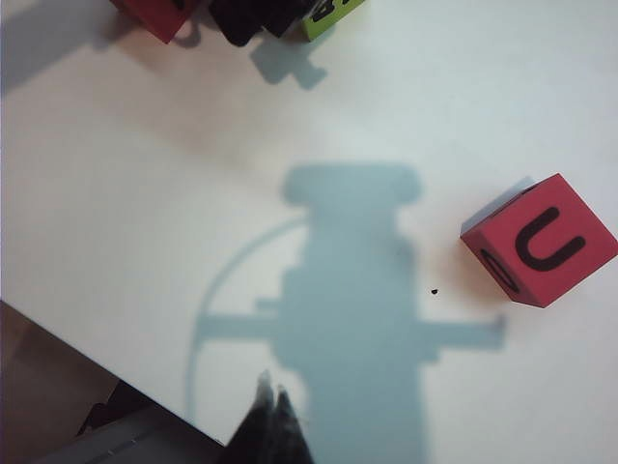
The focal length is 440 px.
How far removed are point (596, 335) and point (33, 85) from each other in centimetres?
41.8

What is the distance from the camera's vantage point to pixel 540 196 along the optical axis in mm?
228

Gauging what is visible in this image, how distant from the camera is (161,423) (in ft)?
2.638

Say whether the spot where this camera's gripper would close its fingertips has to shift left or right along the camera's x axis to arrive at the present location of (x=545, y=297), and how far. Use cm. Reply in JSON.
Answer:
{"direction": "right", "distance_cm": 12.6}

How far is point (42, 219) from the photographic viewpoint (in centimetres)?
31.4

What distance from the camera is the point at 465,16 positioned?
0.959 ft

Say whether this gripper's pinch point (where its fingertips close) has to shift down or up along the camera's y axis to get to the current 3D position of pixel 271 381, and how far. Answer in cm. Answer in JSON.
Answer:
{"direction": "down", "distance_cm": 6.0}

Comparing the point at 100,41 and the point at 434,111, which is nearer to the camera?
the point at 434,111

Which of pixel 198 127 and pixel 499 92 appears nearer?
pixel 499 92

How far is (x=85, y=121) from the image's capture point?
12.49 inches

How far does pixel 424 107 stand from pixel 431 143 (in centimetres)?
2.4

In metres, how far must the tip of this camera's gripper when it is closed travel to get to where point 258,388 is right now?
0.202

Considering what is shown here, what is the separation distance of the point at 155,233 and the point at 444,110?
0.211 metres

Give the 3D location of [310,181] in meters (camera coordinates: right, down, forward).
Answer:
(-0.003, -0.033, 0.294)

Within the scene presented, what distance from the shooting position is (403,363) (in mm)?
277

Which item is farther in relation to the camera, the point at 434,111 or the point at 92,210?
the point at 92,210

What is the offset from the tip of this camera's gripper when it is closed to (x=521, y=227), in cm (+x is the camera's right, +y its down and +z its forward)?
(11.6, -3.9, 13.2)

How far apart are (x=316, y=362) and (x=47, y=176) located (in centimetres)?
23.1

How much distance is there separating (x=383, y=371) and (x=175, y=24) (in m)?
0.273

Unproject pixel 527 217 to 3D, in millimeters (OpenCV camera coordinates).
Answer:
(110, -7, 228)

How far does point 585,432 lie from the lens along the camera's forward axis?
0.857ft

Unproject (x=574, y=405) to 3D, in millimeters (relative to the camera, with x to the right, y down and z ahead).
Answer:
(155, 105, 263)

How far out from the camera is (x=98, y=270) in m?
0.305

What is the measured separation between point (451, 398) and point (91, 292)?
9.76 inches

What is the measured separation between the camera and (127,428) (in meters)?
0.738
